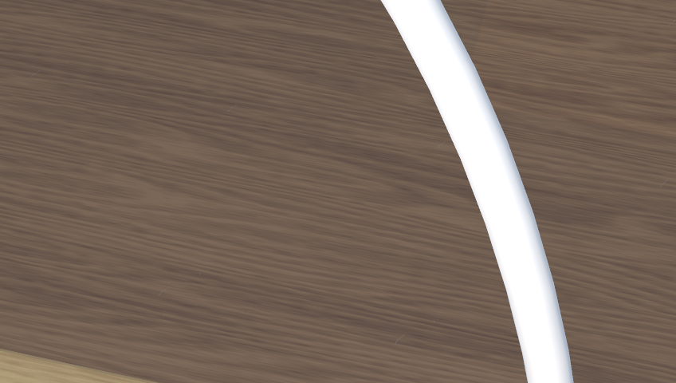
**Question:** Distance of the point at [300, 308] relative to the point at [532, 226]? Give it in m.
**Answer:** 1.3

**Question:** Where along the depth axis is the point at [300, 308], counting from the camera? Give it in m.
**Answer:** 1.4

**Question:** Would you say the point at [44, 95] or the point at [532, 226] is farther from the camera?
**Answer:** point at [44, 95]

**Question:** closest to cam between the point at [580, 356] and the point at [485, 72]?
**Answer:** point at [580, 356]

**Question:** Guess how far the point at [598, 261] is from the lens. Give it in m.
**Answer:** 1.5

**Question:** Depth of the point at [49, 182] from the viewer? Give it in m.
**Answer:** 1.6

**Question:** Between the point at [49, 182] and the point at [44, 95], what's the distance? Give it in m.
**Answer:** 0.2

